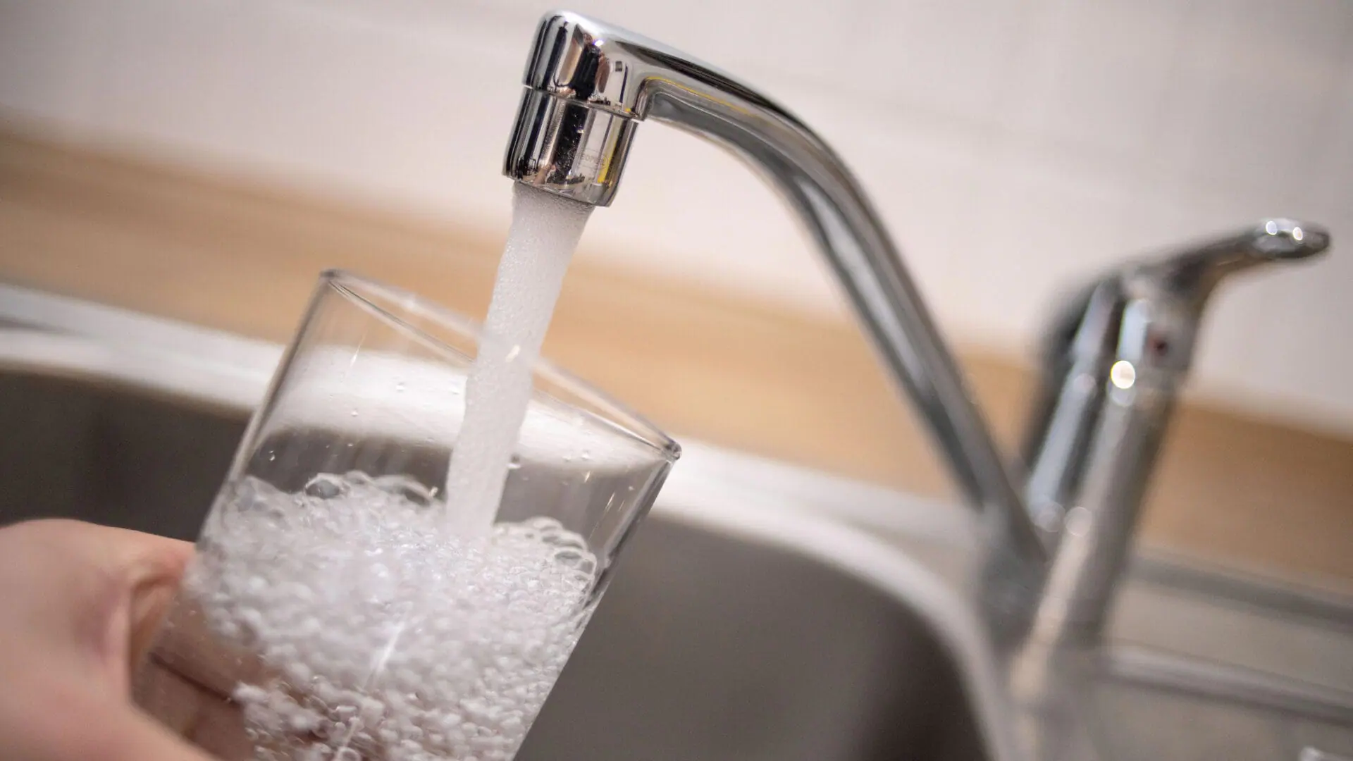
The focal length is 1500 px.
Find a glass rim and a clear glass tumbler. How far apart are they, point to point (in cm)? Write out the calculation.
Glass rim: pixel (476, 330), depth ≈ 28.4 cm
Clear glass tumbler: pixel (387, 553), depth ≈ 27.2 cm
Offset across the image ≈ 4.3 cm
Depth offset = 28.4 − 27.2 = 1.2 cm
Total distance = √(offset across the image² + depth offset²) = √(4.3² + 1.2²) = 4.5 cm
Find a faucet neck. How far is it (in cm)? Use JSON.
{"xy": [812, 183], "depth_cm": 34.3}
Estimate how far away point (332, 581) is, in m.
0.269
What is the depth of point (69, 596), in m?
0.299
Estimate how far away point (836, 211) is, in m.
0.354
